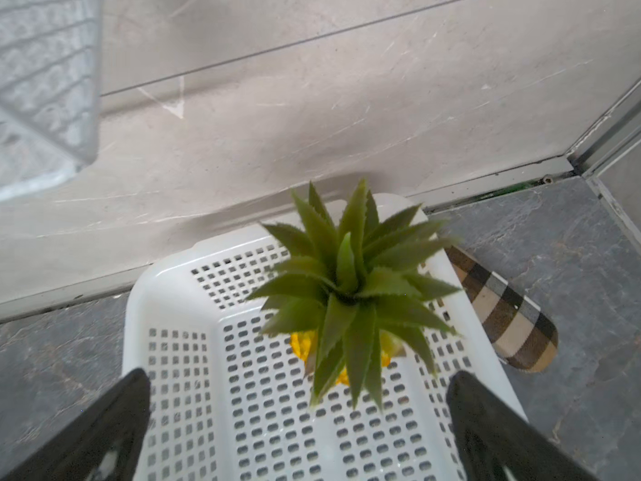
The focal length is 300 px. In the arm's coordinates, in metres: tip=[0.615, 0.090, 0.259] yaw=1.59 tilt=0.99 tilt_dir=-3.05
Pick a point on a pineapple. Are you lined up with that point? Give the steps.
Pineapple: at (348, 294)
Going straight down, the gripper lands at: (331, 394)
Offset right in the picture ≈ 0.017 m
Offset up in the picture ≈ 0.037 m
Picture right, in the arm's axes = (cos(yaw), sin(yaw)) = (cos(1.59), sin(1.59)) = (-0.019, 1.000)
Picture up, in the arm's axes = (-sin(yaw), cos(yaw)) = (-1.000, -0.019)
Move = offset right · picture right + offset up · picture up = 0.017 · (-0.019, 1.000) + 0.037 · (-1.000, -0.019) = (-0.037, 0.016) m
New position = tip + move = (0.615, 0.090) + (-0.037, 0.016) = (0.578, 0.106) m
Distance to move = √((-0.037)² + 0.016²) = 0.040 m
Lined up (within 0.02 m)? 0.040 ≥ 0.02, so no
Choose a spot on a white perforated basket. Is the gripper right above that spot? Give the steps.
White perforated basket: at (236, 425)
Going straight down, the gripper lands at: (331, 394)
Offset right in the picture ≈ -0.094 m
Offset up in the picture ≈ -0.025 m
Picture right, in the arm's axes = (cos(yaw), sin(yaw)) = (cos(1.59), sin(1.59)) = (-0.019, 1.000)
Picture up, in the arm's axes = (-sin(yaw), cos(yaw)) = (-1.000, -0.019)
Move = offset right · picture right + offset up · picture up = -0.094 · (-0.019, 1.000) + (-0.025) · (-1.000, -0.019) = (0.027, -0.094) m
New position = tip + move = (0.615, 0.090) + (0.027, -0.094) = (0.642, -0.004) m
Distance to move = √(0.027² + (-0.094)²) = 0.098 m
Lined up (within 0.02 m)? 0.098 ≥ 0.02, so no
